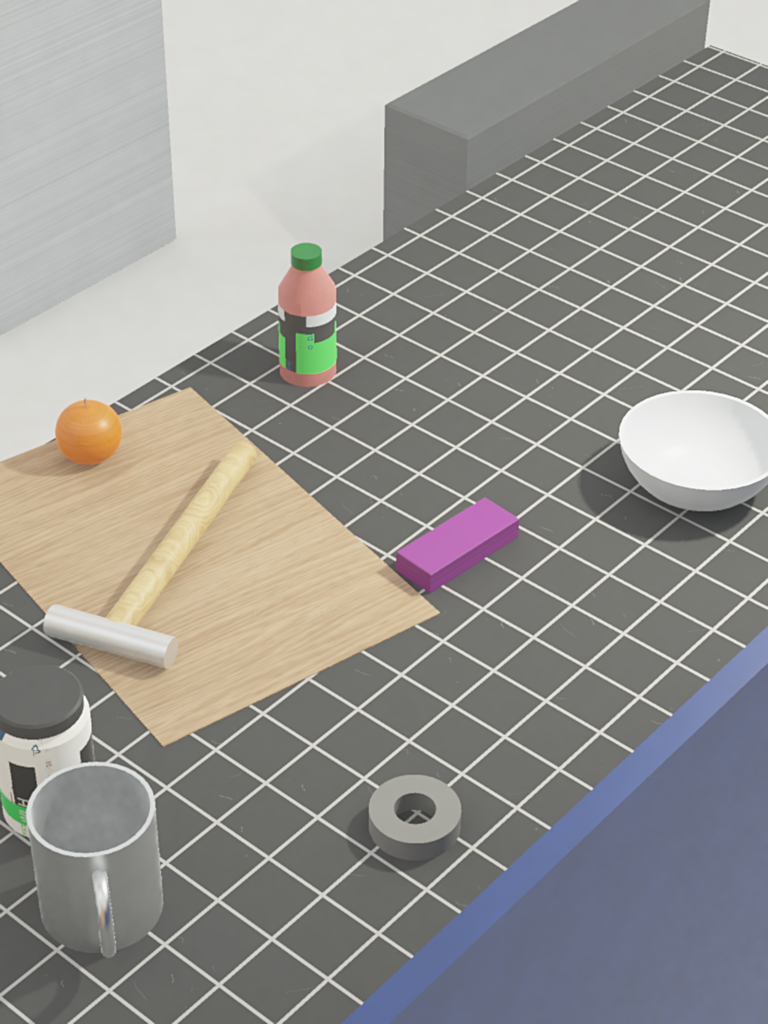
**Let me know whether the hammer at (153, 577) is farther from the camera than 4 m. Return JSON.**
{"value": false}

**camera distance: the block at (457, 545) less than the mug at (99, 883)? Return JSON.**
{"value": false}

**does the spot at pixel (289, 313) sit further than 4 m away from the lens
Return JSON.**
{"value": false}

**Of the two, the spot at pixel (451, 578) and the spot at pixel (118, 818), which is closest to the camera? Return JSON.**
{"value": "spot at pixel (118, 818)"}

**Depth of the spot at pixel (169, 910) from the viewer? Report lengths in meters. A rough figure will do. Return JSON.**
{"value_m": 1.5}

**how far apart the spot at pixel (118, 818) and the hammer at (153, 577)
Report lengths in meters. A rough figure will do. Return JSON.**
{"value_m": 0.3}

